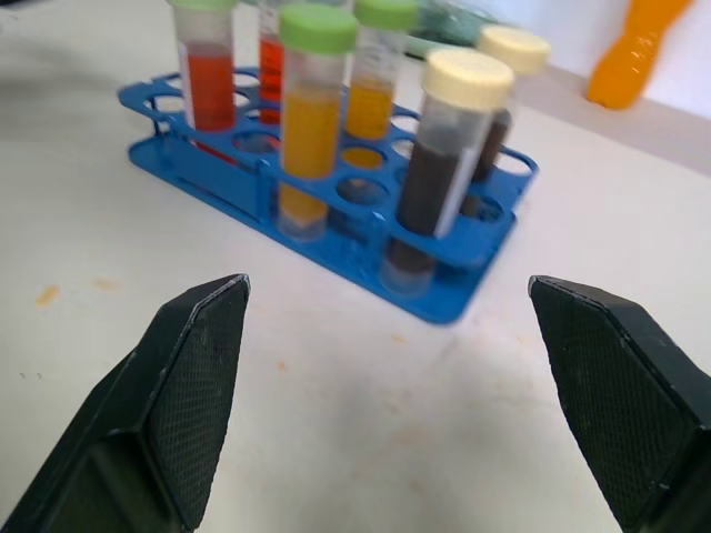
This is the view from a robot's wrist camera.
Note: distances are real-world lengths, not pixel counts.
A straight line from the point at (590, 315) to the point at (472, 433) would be 0.12 m long.
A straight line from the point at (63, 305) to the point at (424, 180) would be 0.18 m long.
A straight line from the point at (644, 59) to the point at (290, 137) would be 0.48 m long.
